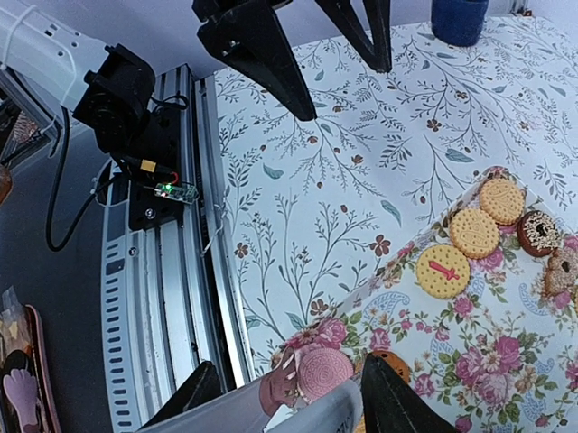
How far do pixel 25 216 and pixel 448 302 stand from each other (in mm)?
615

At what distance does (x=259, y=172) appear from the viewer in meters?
0.330

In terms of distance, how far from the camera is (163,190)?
31.9 centimetres

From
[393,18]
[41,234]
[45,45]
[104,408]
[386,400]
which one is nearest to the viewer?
[386,400]

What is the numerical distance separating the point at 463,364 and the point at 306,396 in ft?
0.420

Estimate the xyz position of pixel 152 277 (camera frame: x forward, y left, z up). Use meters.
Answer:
(0.293, 0.143, -0.065)

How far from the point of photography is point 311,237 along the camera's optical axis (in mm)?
282

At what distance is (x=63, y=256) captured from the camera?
0.332 meters

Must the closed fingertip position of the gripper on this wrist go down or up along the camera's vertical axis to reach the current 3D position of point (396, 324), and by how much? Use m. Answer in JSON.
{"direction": "down", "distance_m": 0.036}

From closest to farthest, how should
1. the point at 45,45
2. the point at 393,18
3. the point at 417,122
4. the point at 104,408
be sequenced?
1. the point at 45,45
2. the point at 104,408
3. the point at 417,122
4. the point at 393,18

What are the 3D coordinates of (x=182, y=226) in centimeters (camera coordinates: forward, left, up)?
(31.9, 11.6, -1.3)

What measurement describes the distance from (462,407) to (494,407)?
2.9cm

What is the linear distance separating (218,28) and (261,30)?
0.027 metres

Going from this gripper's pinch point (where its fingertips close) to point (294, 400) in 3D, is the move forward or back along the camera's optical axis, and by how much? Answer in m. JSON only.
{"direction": "forward", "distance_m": 0.117}

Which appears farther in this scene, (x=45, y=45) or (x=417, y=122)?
(x=417, y=122)

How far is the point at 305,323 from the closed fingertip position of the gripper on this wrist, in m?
0.159

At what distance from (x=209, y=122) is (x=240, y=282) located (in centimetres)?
22.6

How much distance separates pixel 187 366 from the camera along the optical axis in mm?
245

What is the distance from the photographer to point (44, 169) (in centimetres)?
44.1

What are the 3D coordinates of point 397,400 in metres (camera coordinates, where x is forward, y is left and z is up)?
(0.064, -0.027, -0.047)

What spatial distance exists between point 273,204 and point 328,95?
0.167 meters

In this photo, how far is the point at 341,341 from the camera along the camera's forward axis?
0.231 meters

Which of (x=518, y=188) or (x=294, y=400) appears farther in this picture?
(x=518, y=188)

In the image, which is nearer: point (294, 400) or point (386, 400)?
point (386, 400)

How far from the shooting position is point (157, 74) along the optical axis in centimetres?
48.6

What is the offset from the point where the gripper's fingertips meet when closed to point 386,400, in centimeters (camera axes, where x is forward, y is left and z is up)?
(-2.2, -2.5, 0.1)

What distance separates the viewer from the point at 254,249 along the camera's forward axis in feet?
0.945
